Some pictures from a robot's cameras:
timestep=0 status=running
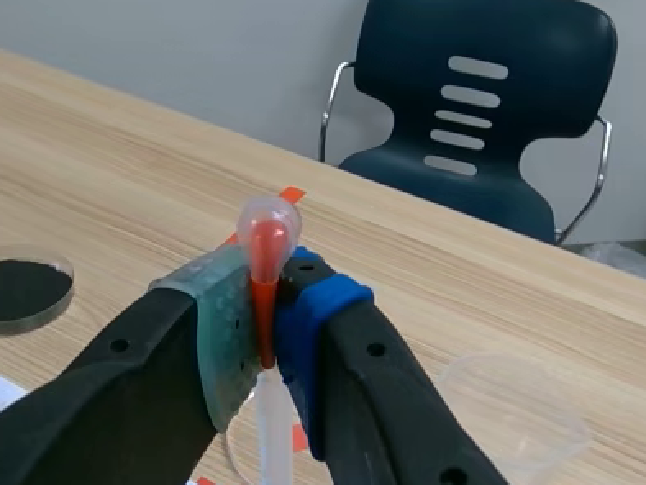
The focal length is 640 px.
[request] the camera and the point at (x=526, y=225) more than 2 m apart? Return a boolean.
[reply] false
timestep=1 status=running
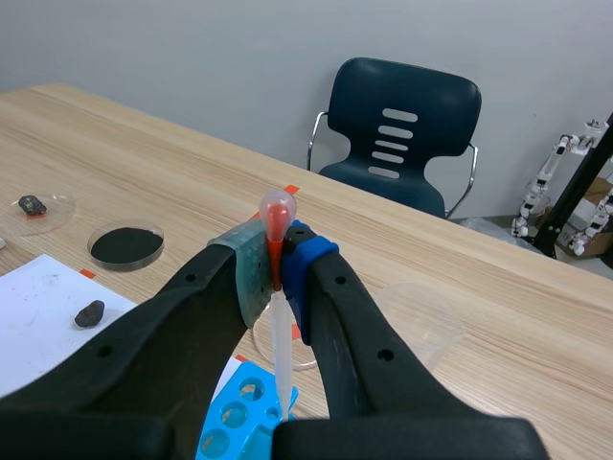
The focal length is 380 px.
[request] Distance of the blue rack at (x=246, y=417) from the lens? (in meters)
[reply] 0.26 m
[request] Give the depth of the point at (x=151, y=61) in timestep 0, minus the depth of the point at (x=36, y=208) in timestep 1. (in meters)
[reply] 0.76 m
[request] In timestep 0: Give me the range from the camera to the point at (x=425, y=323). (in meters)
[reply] 0.51 m
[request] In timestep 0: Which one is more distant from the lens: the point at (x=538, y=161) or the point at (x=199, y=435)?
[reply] the point at (x=538, y=161)
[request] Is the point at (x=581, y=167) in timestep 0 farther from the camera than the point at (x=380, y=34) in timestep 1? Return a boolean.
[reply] true
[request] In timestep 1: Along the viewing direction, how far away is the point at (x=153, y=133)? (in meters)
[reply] 0.73 m
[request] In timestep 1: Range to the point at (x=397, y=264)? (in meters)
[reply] 0.52 m
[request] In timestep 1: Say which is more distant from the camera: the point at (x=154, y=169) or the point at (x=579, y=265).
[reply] the point at (x=579, y=265)
